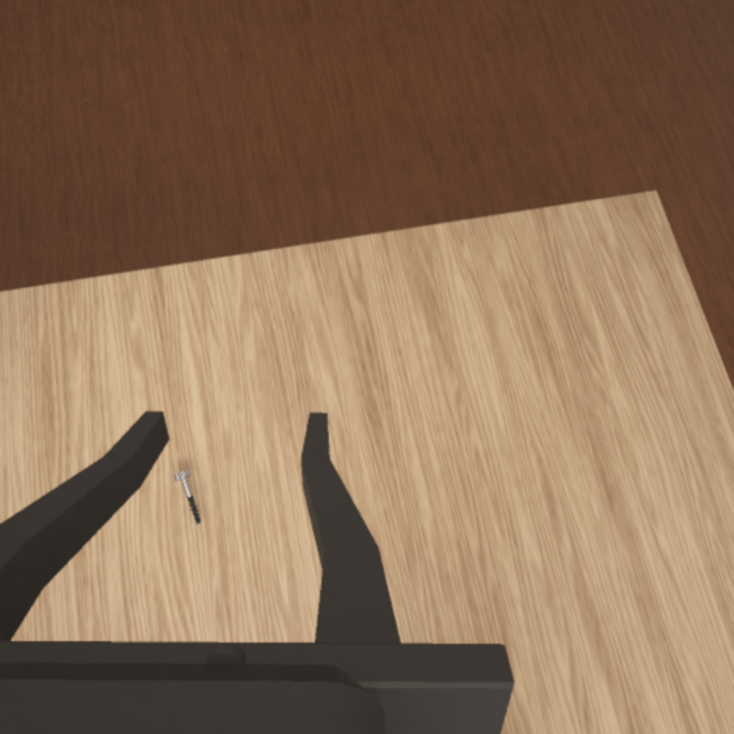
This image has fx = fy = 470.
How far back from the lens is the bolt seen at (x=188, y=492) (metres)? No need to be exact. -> 0.3 metres.
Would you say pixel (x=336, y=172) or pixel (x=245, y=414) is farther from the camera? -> Pixel (x=336, y=172).
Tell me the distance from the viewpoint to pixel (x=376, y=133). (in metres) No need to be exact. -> 1.3 metres.
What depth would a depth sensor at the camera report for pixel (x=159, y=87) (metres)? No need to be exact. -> 1.3 metres.
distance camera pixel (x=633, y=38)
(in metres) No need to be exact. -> 1.4 metres.
